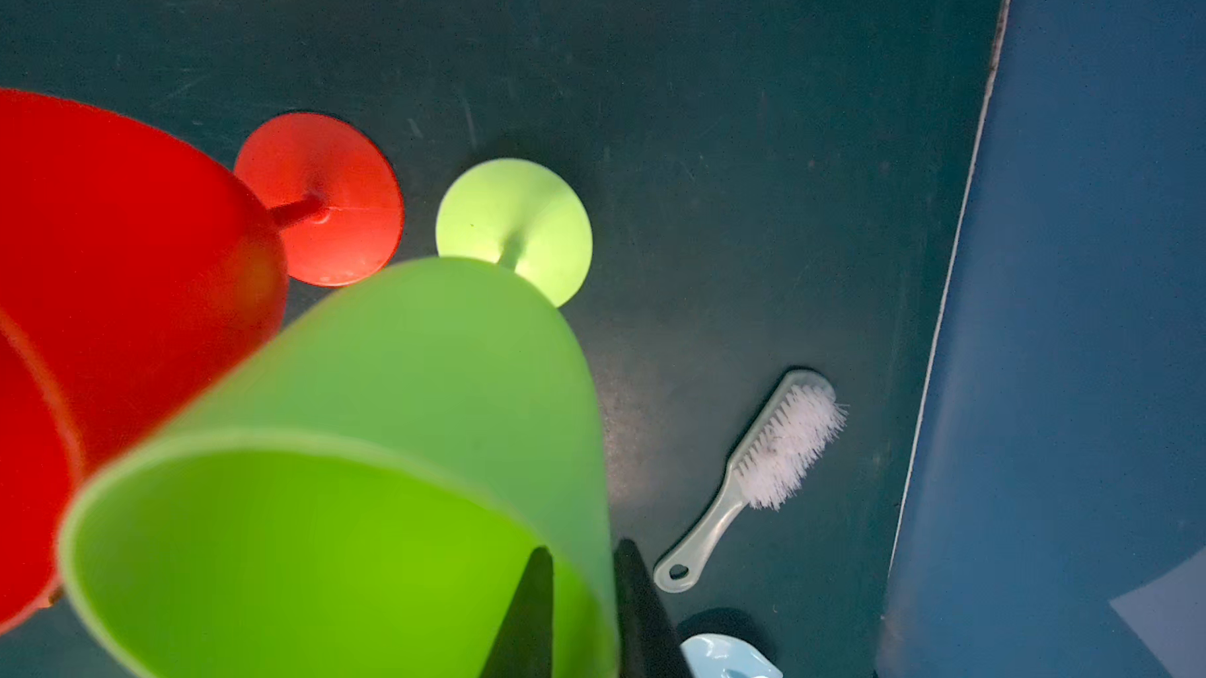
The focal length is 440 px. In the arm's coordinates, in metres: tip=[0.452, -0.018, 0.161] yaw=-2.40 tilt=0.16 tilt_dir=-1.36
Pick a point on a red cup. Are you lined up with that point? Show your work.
Red cup: pixel (111, 253)
Going straight down, the gripper lands at: (576, 574)
Offset right in the picture ≈ -0.073 m
Offset up in the picture ≈ 0.065 m
Picture right, in the arm's axes = (cos(yaw), sin(yaw)) = (cos(-2.40), sin(-2.40)) = (-0.737, -0.675)
Picture up, in the arm's axes = (-sin(yaw), cos(yaw)) = (0.675, -0.737)
Move = offset right * picture right + offset up * picture up = -0.073 * (-0.737, -0.675) + 0.065 * (0.675, -0.737) = (0.098, 0.001) m
Target = tip + move = (0.452, -0.018) + (0.098, 0.001) = (0.550, -0.017) m
Length of the move = sqrt(0.098^2 + 0.001^2) = 0.098 m
Lined up (within 0.02 m)? 0.098 >= 0.02, so no
